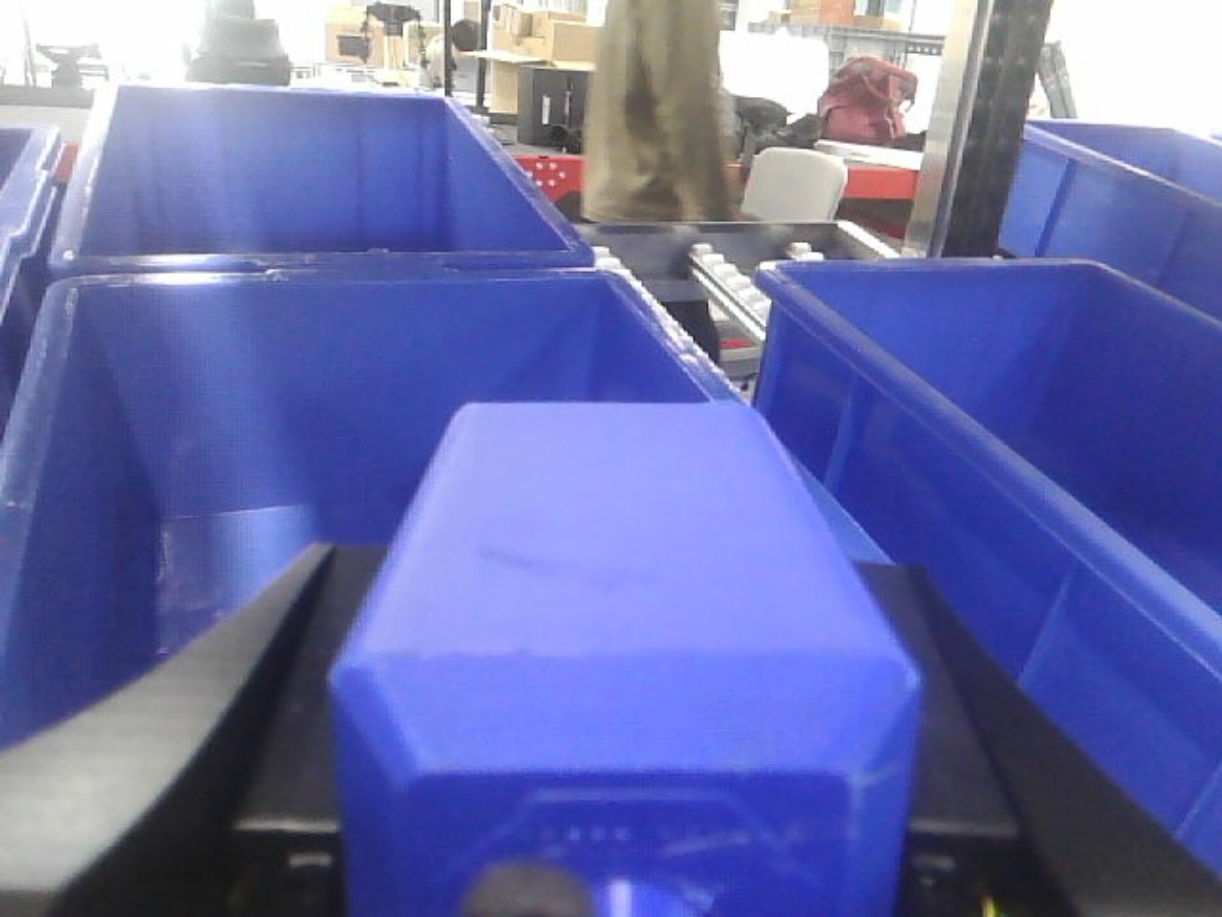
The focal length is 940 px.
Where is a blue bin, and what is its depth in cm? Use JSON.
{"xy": [579, 702], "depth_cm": 6.9}
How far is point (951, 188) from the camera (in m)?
0.829
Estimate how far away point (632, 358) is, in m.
0.614
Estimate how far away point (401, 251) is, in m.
1.100
